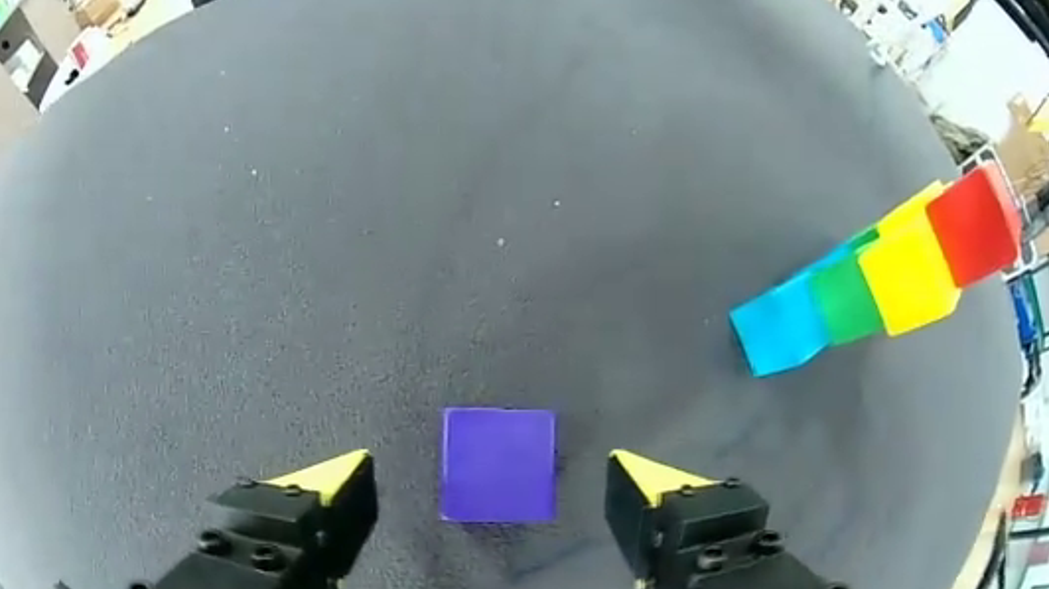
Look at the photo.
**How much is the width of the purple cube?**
Around 2.9 cm

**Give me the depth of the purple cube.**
Around 9.9 cm

